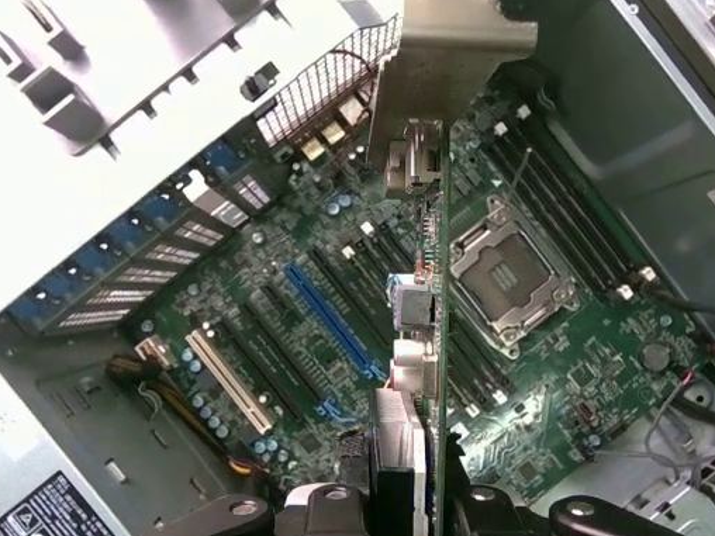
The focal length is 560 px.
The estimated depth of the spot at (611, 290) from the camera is 38.1 centimeters.
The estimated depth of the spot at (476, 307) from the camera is 39.1 centimeters.
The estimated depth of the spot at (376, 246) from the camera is 39.1 centimeters.
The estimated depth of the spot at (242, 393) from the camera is 37.6 centimeters.
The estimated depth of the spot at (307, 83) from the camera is 31.4 centimeters.
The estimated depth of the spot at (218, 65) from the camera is 42.0 centimeters.
